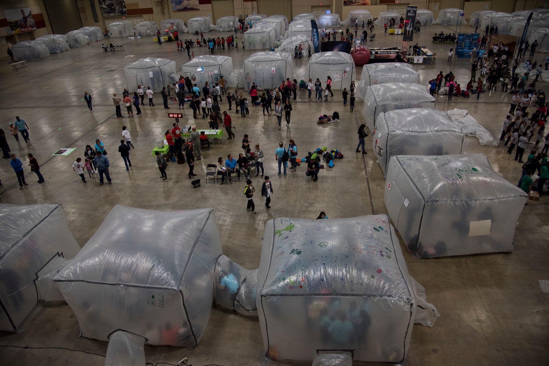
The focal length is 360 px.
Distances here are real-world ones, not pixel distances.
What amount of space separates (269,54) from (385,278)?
18.5 metres

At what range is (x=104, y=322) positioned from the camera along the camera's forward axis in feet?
22.1

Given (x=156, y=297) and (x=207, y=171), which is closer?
(x=156, y=297)

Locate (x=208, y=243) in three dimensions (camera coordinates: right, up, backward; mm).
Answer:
(-1405, -1286, -7625)

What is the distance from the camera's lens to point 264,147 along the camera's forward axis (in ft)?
49.1

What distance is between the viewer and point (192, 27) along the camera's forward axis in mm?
45281

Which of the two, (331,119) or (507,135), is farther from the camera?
(331,119)

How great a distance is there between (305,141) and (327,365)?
1048 cm

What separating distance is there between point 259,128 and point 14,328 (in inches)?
471

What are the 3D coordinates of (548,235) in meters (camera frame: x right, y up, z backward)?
(7.13, -1.35, -9.34)

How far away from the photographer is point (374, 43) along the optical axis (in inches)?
1372

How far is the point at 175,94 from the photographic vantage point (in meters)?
22.1

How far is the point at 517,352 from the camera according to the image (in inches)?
257

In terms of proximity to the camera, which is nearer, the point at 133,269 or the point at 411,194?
the point at 133,269

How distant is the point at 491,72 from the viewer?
2080cm

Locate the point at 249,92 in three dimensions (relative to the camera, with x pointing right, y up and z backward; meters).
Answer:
(-1.51, 5.53, -21.89)

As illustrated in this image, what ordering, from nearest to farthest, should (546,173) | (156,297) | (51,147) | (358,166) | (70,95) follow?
(156,297) < (546,173) < (358,166) < (51,147) < (70,95)

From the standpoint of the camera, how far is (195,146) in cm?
1416

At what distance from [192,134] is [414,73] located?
1171 centimetres

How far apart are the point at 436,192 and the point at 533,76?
1990 cm

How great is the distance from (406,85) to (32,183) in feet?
49.7

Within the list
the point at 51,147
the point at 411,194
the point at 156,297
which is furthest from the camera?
the point at 51,147

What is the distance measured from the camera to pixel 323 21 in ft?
144
